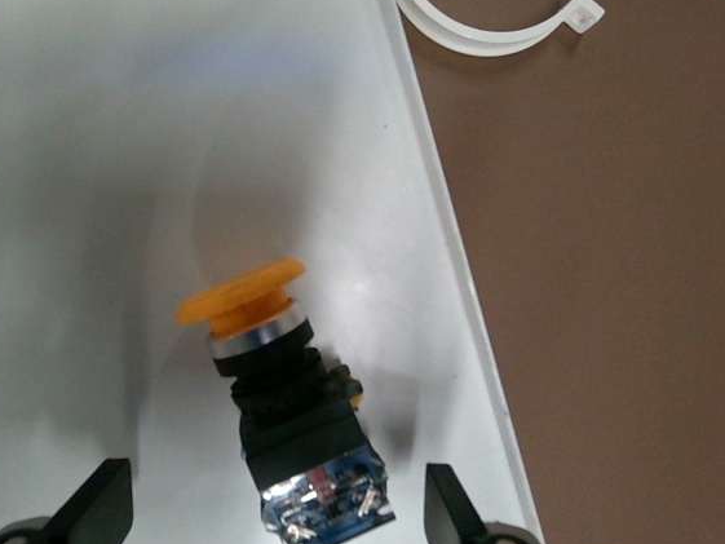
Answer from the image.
To line the gripper up with the orange cap at pixel 248,300 in its own frame, it must move 2.4 inches up.
The left/right gap between the gripper fingers and the orange cap at pixel 248,300 measures 0.3 inches left.
